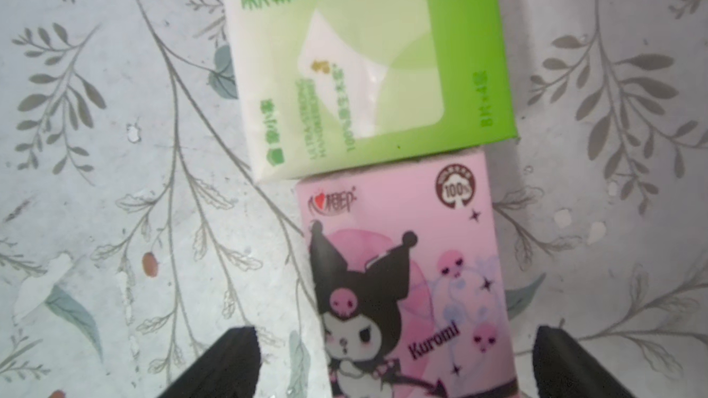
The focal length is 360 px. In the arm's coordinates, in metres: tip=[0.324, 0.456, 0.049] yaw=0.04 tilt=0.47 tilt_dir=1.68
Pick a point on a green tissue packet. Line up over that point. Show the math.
Green tissue packet: at (369, 47)
Spot straight below the gripper: (396, 352)
Error right in the picture ≈ -0.008 m
Error up in the picture ≈ 0.074 m
Picture right, in the arm's axes = (cos(yaw), sin(yaw)) = (cos(0.04), sin(0.04)) = (0.999, 0.040)
Picture up, in the arm's axes = (-sin(yaw), cos(yaw)) = (-0.040, 0.999)
Move = error right × picture right + error up × picture up = -0.008 × (0.999, 0.040) + 0.074 × (-0.040, 0.999) = (-0.011, 0.074) m
Goal = tip + move = (0.324, 0.456) + (-0.011, 0.074) = (0.313, 0.530) m
Length of the move = √((-0.011)² + 0.074²) = 0.075 m
Lined up already (within 0.02 m)? 0.075 ≥ 0.02, so no
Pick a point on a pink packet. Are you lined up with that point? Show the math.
Pink packet: at (400, 222)
Spot straight below the gripper: (396, 352)
Error right in the picture ≈ 0.000 m
Error up in the picture ≈ 0.032 m
Picture right, in the arm's axes = (cos(yaw), sin(yaw)) = (cos(0.04), sin(0.04)) = (0.999, 0.040)
Picture up, in the arm's axes = (-sin(yaw), cos(yaw)) = (-0.040, 0.999)
Move = error right × picture right + error up × picture up = 0.000 × (0.999, 0.040) + 0.032 × (-0.040, 0.999) = (-0.001, 0.032) m
Goal = tip + move = (0.324, 0.456) + (-0.001, 0.032) = (0.323, 0.488) m
Length of the move = √((-0.001)² + 0.032²) = 0.032 m
Lined up (within 0.02 m)? 0.032 ≥ 0.02, so no
